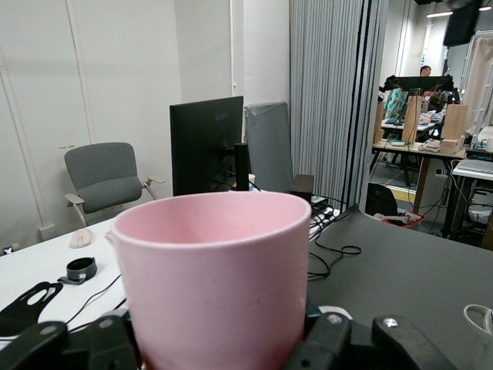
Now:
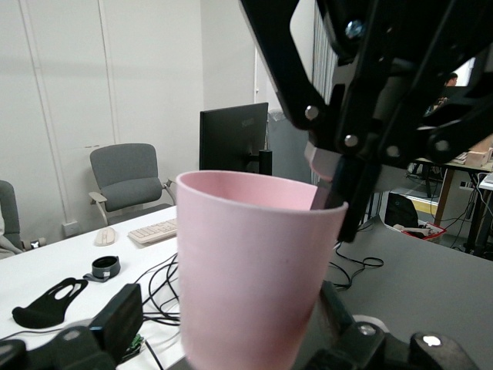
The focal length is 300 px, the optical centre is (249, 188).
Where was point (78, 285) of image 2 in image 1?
[53, 289]
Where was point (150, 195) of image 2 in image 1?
[130, 195]
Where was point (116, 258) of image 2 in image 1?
[92, 259]
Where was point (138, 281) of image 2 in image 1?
[114, 282]
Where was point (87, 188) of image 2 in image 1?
[63, 190]
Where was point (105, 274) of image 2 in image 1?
[80, 276]
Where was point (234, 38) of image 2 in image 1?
[209, 32]
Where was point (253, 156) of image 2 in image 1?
[229, 150]
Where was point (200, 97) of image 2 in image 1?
[178, 92]
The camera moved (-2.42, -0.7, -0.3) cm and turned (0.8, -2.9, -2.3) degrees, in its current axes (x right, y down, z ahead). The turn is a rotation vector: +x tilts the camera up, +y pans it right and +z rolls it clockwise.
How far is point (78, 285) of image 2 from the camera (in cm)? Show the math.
In image 1: (53, 289)
Lens distortion: small
Corrected for the turn = (53, 289) rotated by (-0.8, 2.9, 2.3) degrees = (69, 283)
Parallax in x = 69 - 78 = -9 px, too small to triangulate
Depth ≈ 80.8 cm
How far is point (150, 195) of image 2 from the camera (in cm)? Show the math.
In image 1: (130, 195)
Lens distortion: small
Corrected for the turn = (130, 195) rotated by (-0.8, 2.9, 2.3) degrees = (147, 195)
Parallax in x = 147 - 150 = -3 px, too small to triangulate
Depth ≈ 215.3 cm
